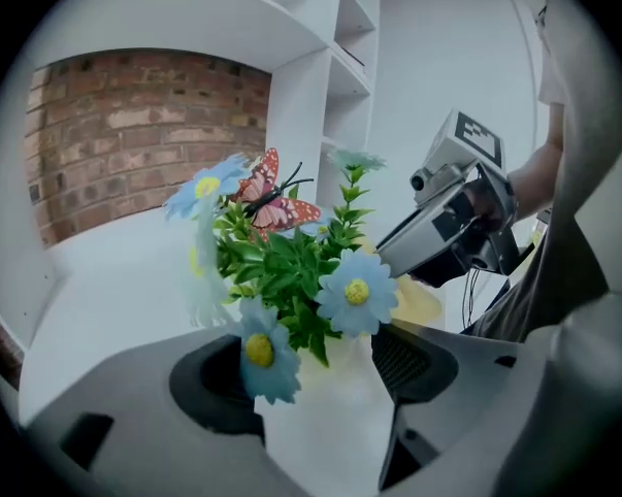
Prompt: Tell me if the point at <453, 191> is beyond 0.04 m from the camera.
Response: Yes

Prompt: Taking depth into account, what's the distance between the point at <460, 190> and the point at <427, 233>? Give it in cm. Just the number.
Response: 4.6

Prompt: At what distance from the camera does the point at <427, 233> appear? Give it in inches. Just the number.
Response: 3.8

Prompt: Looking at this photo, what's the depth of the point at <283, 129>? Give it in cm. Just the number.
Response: 39.5

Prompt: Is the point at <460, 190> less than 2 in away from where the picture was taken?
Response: No

